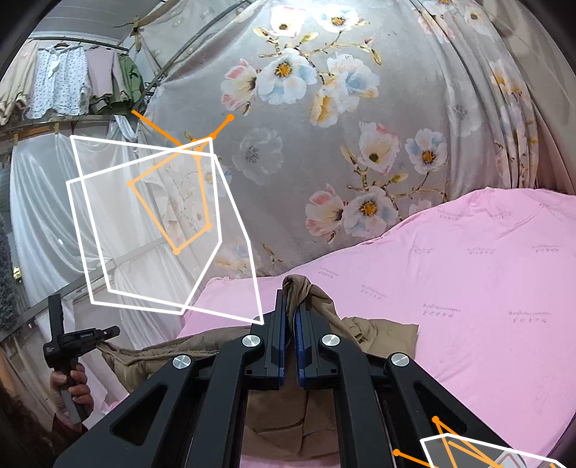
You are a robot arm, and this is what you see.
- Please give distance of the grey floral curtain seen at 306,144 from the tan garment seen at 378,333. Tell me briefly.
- roughly 0.632 m
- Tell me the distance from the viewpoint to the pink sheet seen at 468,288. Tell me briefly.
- 0.362 m.
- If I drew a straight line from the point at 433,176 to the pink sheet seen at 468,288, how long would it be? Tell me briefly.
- It's about 0.466 m.
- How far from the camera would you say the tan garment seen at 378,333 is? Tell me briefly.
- About 0.376 m from the camera.
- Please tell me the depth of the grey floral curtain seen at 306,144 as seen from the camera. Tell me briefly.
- 0.727 m, roughly.
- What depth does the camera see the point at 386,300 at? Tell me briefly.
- About 0.514 m from the camera.
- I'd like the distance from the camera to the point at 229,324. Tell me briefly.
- Its depth is about 0.786 m.
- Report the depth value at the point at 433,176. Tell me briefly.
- Estimated at 0.659 m.
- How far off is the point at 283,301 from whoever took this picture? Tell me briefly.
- Depth: 0.107 m.
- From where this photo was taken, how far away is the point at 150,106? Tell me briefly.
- 0.781 m from the camera.
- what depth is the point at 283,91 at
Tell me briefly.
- 0.652 m or so.
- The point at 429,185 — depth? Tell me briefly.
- 0.680 m from the camera.
